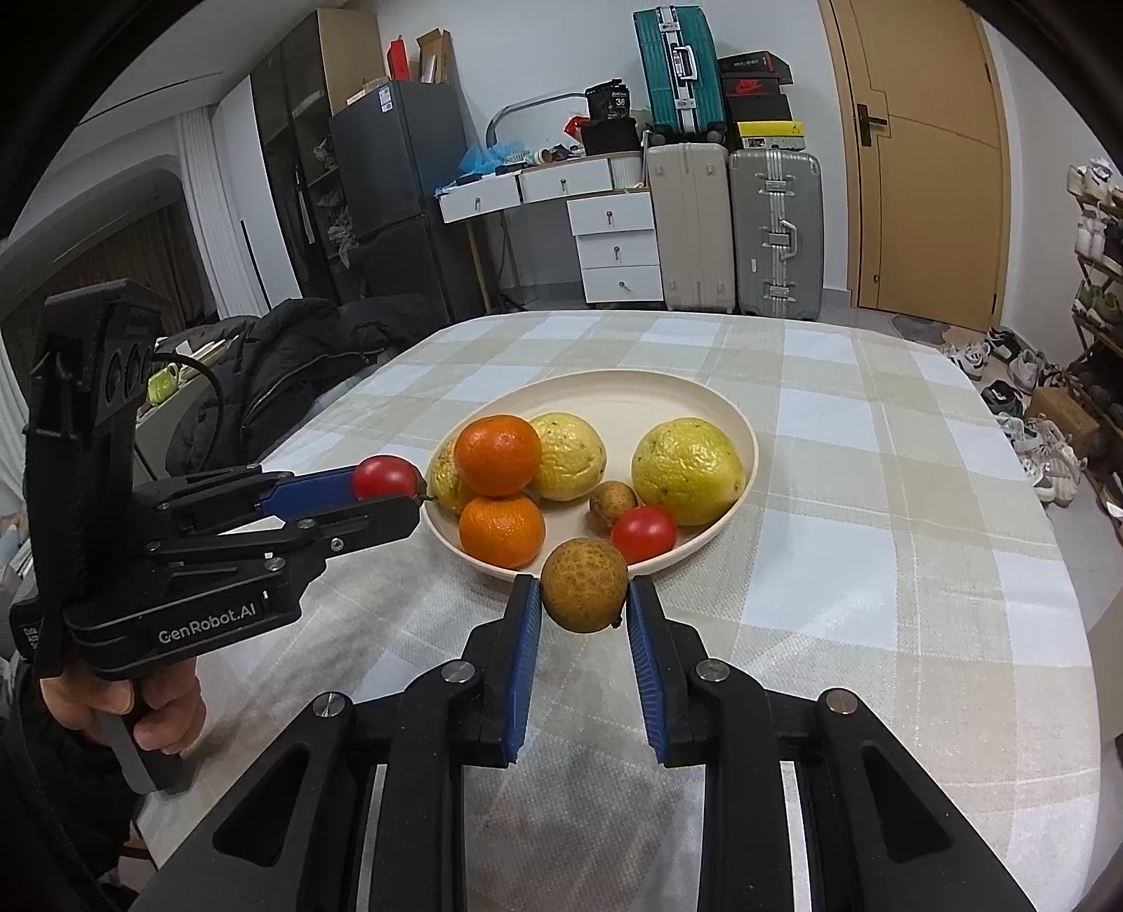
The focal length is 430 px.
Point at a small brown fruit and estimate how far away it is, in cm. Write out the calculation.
Position in the image: (582, 571)
Endpoints: (584, 539), (584, 633)
Span in pixels = 633 − 539 = 94 px
Physical span ≈ 2.8 cm
Distance = focal length × physical span / span in pixels = 430 × 2.8 / 94 = 12.8 cm
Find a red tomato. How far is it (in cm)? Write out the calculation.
Position in the image: (645, 533)
Endpoints: (633, 508), (653, 558)
Span in pixels = √((653 − 633)² + (558 − 508)²) = 54 px
Physical span ≈ 2.5 cm
Distance = focal length × physical span / span in pixels = 430 × 2.5 / 54 = 19.9 cm
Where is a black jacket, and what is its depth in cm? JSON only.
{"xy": [309, 343], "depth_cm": 72.9}
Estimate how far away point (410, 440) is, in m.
0.349
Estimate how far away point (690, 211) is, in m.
1.629
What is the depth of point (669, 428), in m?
0.210
